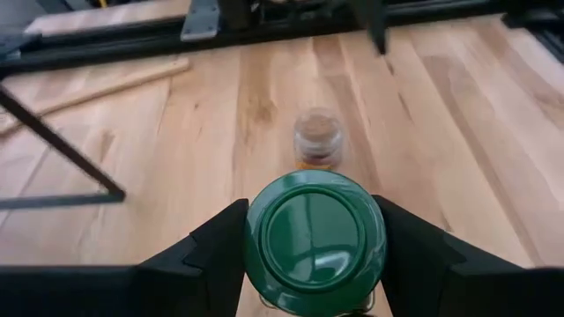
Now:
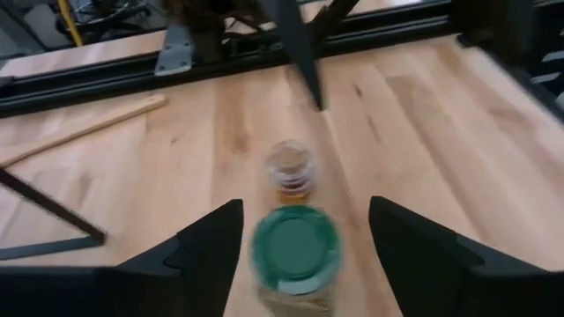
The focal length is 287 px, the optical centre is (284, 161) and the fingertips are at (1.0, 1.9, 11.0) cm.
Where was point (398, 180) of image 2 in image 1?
[428, 163]
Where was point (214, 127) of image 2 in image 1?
[238, 95]
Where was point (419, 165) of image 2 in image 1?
[452, 149]
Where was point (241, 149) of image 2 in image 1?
[265, 119]
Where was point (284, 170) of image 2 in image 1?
[311, 137]
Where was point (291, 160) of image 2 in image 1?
[319, 127]
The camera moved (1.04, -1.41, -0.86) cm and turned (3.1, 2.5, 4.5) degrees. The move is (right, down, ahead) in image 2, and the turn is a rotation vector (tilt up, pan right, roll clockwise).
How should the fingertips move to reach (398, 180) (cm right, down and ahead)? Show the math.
Same point in image 1: (428, 163)
Lens distortion: small
Corrected for the turn = (428, 163) rotated by (-3.1, -2.5, -4.5) degrees = (413, 168)
Shift in x = 413 - 398 = 15 px
Pixels from centre = 413 - 284 = 129 px
Depth = (focal length × move right - pixels from centre × move ahead) / shift = (287 × 1.04 - 129 × (-0.86)) / 15 = (298.48 - (-110.94)) / 15 = 409.42 / 15 = 27.3 cm
Right of the camera ≈ 11.0 cm
Down from the camera ≈ 1.9 cm
From the fingertips = (right, down, depth) - fingertips = (11.0, 1.9, 27.3) - (1.0, 1.9, 11.0) = (10.0, 0.0, 16.3) cm
Is that point where the fingertips would close? no
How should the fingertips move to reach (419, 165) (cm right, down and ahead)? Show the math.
Same point in image 1: (452, 149)
Lens distortion: small
Corrected for the turn = (452, 149) rotated by (-3.1, -2.5, -4.5) degrees = (434, 152)
Shift in x = 434 - 419 = 15 px
Pixels from centre = 434 - 284 = 150 px
Depth = (focal length × move right - pixels from centre × move ahead) / shift = (287 × 1.04 - 150 × (-0.86)) / 15 = (298.48 - (-129)) / 15 = 427.48 / 15 = 28.5 cm
Right of the camera ≈ 13.6 cm
Down from the camera ≈ 0.4 cm
From the fingertips = (right, down, depth) - fingertips = (13.6, 0.4, 28.5) - (1.0, 1.9, 11.0) = (12.6, -1.5, 17.5) cm
Is that point where the fingertips would close? no
